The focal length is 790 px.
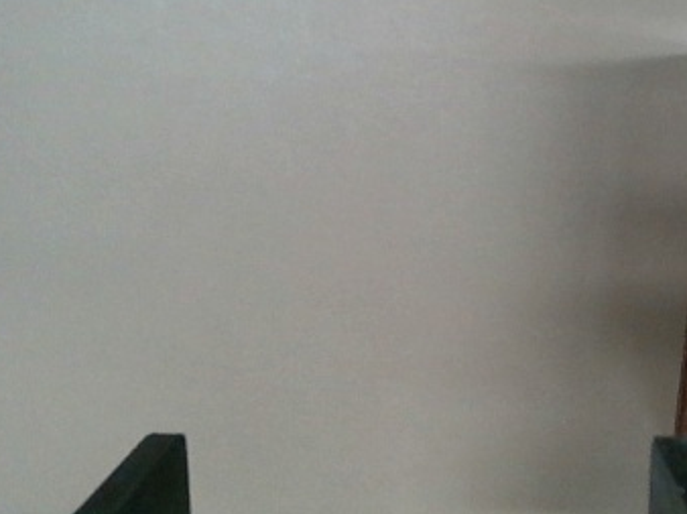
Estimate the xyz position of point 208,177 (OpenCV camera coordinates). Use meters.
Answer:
(-0.113, -0.069, 0.692)

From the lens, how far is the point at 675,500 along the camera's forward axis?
5.06 inches

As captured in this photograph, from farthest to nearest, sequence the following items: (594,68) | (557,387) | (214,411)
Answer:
1. (214,411)
2. (557,387)
3. (594,68)

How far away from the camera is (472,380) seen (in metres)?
0.68

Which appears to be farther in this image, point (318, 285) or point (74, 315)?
point (74, 315)

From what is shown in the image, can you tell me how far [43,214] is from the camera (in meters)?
0.73

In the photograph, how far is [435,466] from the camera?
0.71 metres

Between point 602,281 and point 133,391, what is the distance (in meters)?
0.42

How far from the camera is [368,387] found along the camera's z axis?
0.70 m

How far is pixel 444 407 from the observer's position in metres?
0.69

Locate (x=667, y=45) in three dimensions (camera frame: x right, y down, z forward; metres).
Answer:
(0.259, -0.169, 0.590)

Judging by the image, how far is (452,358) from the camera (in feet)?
2.24

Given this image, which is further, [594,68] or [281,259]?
[281,259]

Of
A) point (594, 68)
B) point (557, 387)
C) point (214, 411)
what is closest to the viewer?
point (594, 68)

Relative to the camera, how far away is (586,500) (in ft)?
2.25

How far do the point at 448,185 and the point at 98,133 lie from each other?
302mm

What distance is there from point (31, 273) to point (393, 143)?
0.34m

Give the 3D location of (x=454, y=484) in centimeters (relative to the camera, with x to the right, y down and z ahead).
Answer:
(9.9, 19.9, 70.7)

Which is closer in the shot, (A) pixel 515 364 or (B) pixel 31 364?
(A) pixel 515 364

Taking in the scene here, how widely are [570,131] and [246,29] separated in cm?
28.0

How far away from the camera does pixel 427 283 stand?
0.67 m

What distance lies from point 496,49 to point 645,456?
0.37 m

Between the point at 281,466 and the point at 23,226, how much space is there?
0.31 m
